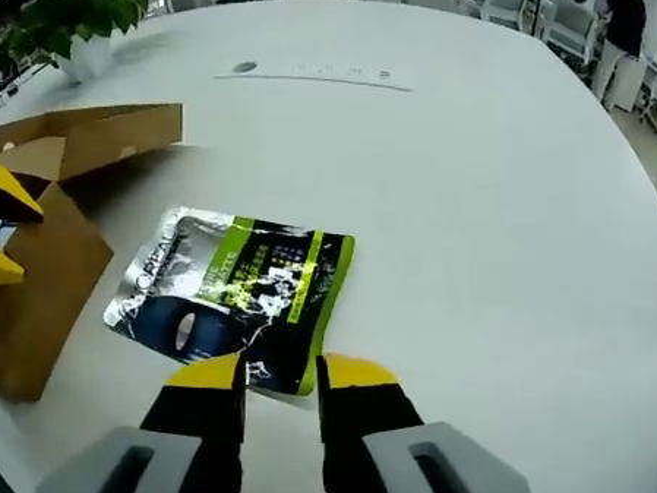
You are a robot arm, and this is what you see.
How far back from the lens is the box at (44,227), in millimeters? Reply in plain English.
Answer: Along the camera's viewing axis, the box at (44,227) is 140 millimeters out.
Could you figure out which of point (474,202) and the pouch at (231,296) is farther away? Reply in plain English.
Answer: Between the pouch at (231,296) and point (474,202), the one that lies farther from the camera is point (474,202).
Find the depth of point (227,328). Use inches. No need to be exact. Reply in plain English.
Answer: The distance from the camera to point (227,328) is 7 inches.
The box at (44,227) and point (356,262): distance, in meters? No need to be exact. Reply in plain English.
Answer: The 3D distance between the box at (44,227) and point (356,262) comes to 0.22 meters.
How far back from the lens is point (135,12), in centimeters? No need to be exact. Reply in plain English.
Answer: Seen from the camera, point (135,12) lies at a depth of 42 centimeters.
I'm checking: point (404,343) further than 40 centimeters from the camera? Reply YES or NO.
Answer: NO
